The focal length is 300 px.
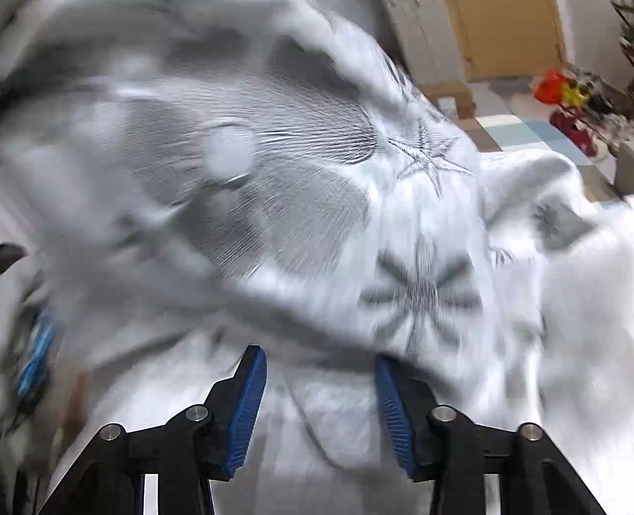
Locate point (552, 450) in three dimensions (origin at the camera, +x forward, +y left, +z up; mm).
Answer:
(46, -58, -47)

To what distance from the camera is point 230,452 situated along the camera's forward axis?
0.063 metres

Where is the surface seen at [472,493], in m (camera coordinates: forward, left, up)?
(0.042, -0.031, -0.047)

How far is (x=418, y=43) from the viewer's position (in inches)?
40.79

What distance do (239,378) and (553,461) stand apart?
95 mm

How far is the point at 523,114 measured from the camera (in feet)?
3.392

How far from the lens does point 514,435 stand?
0.059 meters

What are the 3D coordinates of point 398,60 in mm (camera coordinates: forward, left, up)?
(1181, -372, 930)

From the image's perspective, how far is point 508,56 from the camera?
1255mm

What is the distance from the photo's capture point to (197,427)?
2.57 inches

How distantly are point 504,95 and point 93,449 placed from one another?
1.806 meters

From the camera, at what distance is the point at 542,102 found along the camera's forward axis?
1.044m

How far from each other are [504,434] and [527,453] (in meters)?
0.012

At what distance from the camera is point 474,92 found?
1333 millimetres

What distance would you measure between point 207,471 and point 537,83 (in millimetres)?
2034

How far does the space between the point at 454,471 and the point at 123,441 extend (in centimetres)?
8.2

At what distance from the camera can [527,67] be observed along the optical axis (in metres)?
1.266
